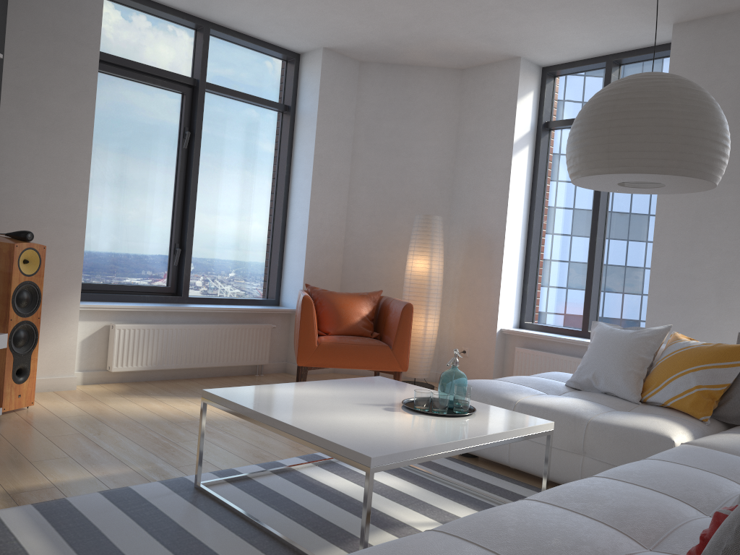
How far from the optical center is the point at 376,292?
18.0ft

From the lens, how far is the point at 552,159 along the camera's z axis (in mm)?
5878

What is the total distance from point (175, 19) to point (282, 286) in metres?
2.48

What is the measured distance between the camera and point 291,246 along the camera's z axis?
6018 millimetres

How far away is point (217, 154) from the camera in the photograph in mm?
5692

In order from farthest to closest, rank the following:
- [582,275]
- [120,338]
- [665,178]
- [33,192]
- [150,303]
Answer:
1. [582,275]
2. [150,303]
3. [120,338]
4. [33,192]
5. [665,178]

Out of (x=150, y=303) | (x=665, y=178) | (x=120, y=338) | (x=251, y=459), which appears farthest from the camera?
(x=150, y=303)

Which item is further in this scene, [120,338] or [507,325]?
[507,325]

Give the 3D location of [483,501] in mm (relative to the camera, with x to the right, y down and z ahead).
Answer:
(523, 1031, 2945)

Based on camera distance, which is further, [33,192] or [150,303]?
[150,303]

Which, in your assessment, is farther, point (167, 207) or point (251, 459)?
point (167, 207)

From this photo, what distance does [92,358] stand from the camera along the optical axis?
476cm

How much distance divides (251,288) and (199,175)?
1.15m

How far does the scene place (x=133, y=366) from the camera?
4.87 meters

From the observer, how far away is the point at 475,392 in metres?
3.57

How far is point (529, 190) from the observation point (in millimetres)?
5859

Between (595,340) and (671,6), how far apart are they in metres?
2.41

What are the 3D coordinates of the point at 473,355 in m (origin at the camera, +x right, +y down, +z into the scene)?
(0.94, 0.71, 5.84)

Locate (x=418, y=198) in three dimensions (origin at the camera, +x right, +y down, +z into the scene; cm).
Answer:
(47, -76, 613)

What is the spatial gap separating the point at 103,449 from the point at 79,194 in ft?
6.58

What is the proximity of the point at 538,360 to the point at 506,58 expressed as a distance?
2.68 m

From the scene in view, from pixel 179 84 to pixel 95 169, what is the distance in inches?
40.5

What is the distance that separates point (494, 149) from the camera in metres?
5.79
